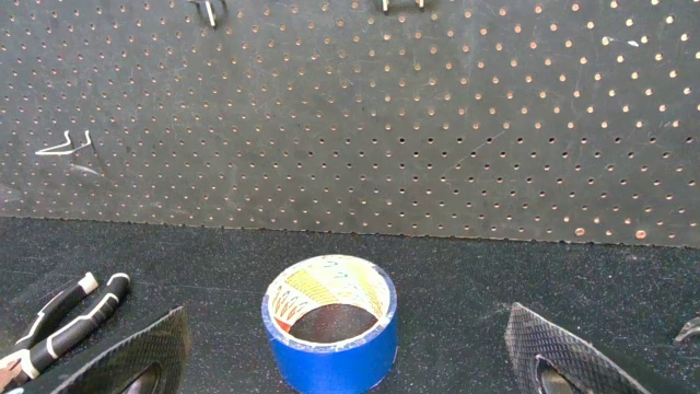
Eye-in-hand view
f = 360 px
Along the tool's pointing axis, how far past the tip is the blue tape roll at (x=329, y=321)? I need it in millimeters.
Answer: 135
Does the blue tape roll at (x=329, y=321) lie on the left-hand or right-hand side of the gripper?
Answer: left
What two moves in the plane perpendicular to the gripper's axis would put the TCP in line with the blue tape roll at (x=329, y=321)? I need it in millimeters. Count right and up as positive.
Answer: [-18, -149]
